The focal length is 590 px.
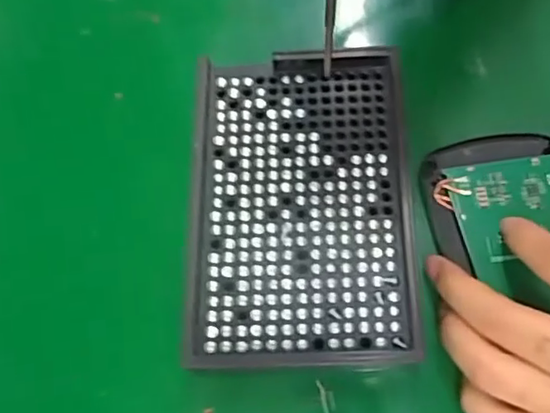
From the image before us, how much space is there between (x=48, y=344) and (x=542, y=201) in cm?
21.5

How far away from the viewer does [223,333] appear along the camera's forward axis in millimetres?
232

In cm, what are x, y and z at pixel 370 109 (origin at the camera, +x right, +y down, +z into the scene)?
(4.3, -4.3, 26.1)

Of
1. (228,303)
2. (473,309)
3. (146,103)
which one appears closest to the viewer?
(473,309)

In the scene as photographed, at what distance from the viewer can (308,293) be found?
233 millimetres

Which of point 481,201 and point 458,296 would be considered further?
point 481,201

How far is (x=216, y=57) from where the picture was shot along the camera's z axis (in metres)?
0.303

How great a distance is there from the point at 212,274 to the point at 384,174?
83 millimetres

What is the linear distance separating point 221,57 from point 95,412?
17.6 cm

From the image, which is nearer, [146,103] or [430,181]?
[430,181]

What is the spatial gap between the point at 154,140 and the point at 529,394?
0.640 ft

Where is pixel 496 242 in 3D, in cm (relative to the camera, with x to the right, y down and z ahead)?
(9.3, 1.5, 24.2)

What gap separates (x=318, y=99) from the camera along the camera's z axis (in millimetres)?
265

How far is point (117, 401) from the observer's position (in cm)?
23.6

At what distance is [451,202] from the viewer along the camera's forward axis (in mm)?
252

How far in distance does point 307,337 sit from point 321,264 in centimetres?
3.0

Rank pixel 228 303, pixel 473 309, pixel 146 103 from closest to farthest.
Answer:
pixel 473 309
pixel 228 303
pixel 146 103

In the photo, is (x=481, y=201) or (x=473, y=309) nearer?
(x=473, y=309)

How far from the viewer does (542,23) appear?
339 millimetres

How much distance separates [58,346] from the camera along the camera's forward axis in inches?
9.74

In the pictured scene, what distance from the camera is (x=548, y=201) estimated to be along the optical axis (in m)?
0.245

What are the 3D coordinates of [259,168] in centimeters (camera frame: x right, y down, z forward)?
(-0.7, -1.6, 25.6)

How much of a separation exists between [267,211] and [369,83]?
0.076m
